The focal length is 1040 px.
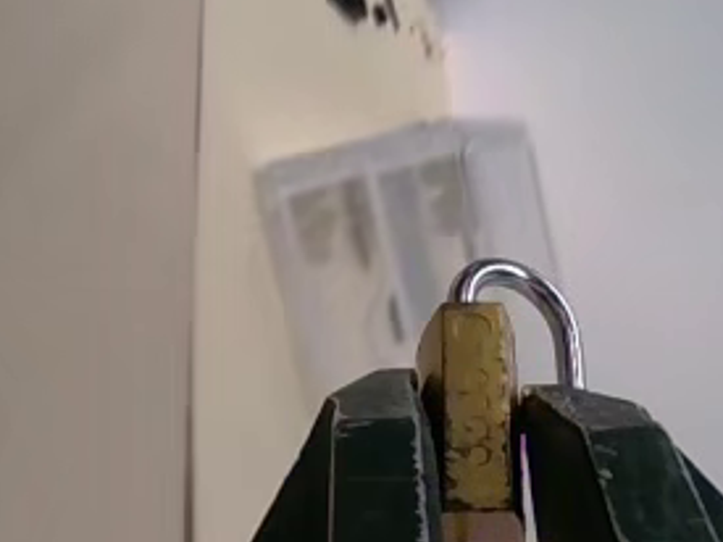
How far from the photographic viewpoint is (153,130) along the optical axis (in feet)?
1.078

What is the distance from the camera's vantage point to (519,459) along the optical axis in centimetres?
9.3

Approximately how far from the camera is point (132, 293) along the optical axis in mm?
293

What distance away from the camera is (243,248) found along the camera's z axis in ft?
1.230

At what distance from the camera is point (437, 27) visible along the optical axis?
0.812 meters

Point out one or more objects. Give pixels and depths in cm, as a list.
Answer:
- brass padlock (477, 445): 9.2 cm

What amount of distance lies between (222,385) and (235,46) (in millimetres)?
146

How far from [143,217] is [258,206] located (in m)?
0.092

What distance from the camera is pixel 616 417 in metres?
0.087

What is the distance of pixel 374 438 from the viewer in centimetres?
8.0

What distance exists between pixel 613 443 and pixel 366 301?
1.088 ft

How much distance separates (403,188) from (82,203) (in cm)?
16.0

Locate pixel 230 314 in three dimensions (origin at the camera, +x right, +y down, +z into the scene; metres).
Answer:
(-0.044, 0.015, 0.351)

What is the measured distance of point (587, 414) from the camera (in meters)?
0.089

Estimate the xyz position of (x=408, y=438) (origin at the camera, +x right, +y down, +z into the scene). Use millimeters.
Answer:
(4, 13, 80)
